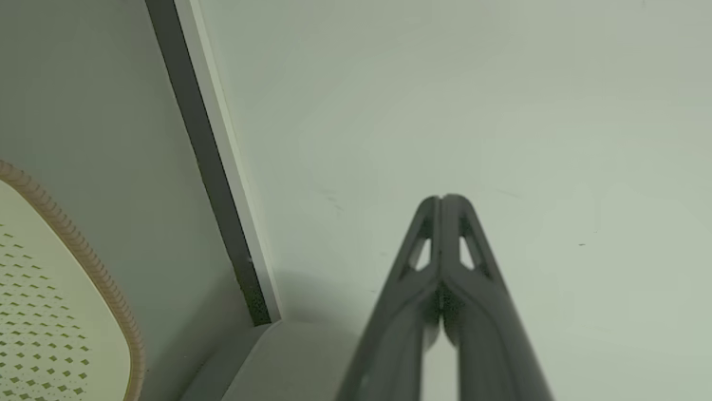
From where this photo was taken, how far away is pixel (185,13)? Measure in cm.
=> 61.1
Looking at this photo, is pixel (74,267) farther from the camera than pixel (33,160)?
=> no
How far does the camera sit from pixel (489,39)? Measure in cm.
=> 45.7
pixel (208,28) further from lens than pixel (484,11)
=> yes
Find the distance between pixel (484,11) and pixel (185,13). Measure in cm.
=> 38.0
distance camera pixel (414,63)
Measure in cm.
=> 49.7
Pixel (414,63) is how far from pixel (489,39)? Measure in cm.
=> 8.5
